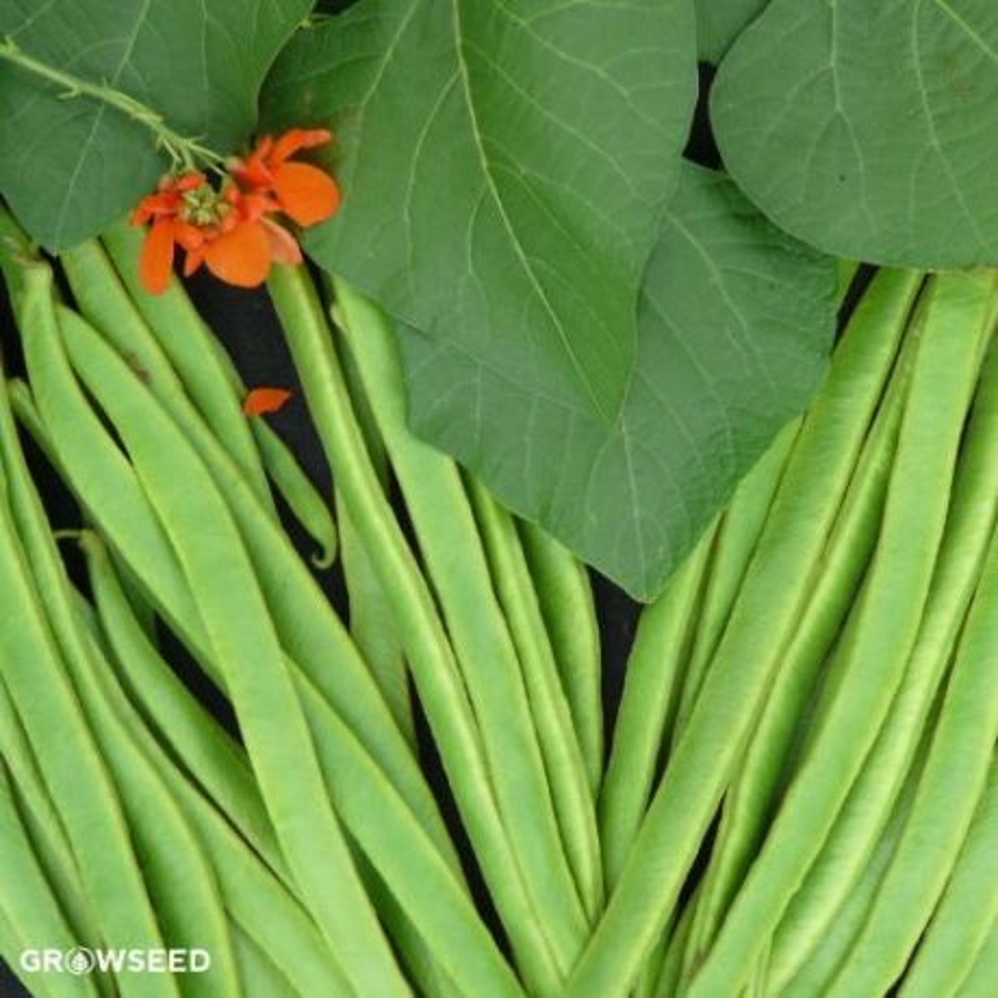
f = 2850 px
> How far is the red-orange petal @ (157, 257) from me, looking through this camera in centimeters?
72.0
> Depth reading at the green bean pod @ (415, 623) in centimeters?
75.0
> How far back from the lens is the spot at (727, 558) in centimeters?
76.4
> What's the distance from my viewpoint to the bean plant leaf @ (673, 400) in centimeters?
75.1
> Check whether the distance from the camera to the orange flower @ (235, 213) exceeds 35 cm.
Yes
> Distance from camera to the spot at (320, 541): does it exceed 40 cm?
Yes
